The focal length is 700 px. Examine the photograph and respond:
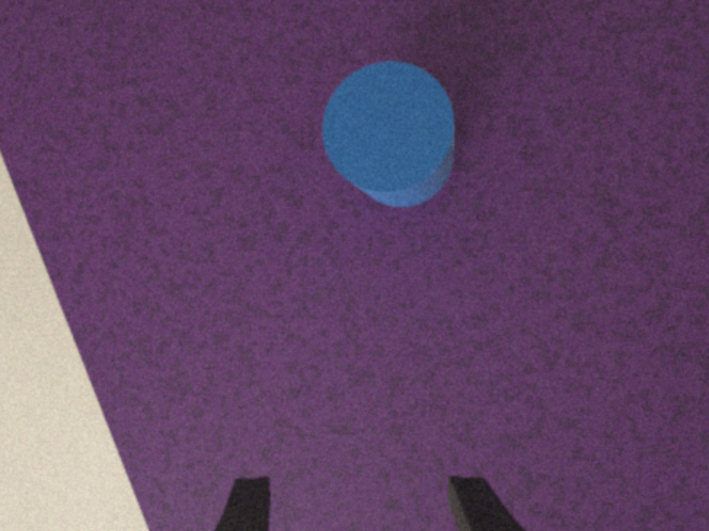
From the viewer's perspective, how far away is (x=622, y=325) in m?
0.219

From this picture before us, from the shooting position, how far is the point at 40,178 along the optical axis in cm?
24.4

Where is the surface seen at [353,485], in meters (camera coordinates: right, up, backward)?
(-0.001, -0.072, -0.230)

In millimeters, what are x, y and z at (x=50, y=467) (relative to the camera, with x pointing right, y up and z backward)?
(-112, -75, -246)

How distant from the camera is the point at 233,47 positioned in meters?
0.234

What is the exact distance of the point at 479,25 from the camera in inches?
8.77

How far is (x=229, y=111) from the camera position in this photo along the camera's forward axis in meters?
0.234

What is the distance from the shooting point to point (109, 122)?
0.240m

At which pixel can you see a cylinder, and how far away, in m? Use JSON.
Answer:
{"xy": [390, 133], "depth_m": 0.173}

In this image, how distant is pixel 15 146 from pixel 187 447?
127 millimetres

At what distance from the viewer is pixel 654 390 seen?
0.218 meters

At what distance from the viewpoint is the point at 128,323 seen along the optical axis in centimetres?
24.1

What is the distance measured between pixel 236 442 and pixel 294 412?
24 millimetres
